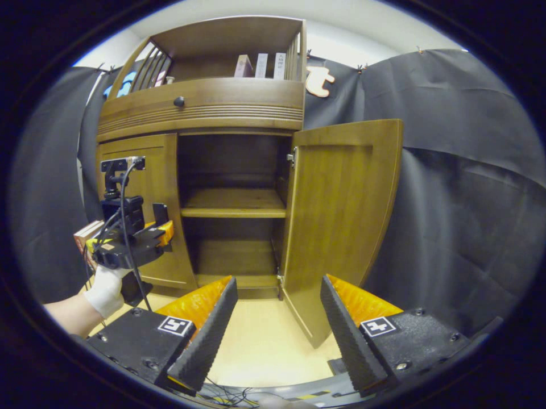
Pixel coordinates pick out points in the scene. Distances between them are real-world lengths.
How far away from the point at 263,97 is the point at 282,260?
487 millimetres

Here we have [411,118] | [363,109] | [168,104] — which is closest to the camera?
[168,104]

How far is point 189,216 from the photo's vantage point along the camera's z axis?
1.380 ft

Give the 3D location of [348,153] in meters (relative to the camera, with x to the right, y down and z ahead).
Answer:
(0.098, -0.076, 0.212)

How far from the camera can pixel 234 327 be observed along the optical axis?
1.406ft

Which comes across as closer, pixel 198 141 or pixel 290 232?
pixel 290 232

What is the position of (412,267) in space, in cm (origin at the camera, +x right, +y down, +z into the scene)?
(62.6, 31.7, 58.6)

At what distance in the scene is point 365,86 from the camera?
0.823m

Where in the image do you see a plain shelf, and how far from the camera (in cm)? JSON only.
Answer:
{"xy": [231, 207], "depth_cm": 47.4}

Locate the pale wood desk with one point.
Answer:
(260, 346)

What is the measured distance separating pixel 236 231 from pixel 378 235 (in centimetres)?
71.8

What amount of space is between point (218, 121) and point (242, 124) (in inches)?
2.06

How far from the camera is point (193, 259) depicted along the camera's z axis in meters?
0.637

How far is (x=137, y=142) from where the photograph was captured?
33.2 cm

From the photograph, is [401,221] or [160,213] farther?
[401,221]

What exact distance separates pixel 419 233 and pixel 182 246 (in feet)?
2.922

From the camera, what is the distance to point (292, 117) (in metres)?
0.365

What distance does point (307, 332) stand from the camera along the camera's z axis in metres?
0.333

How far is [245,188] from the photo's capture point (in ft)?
2.230
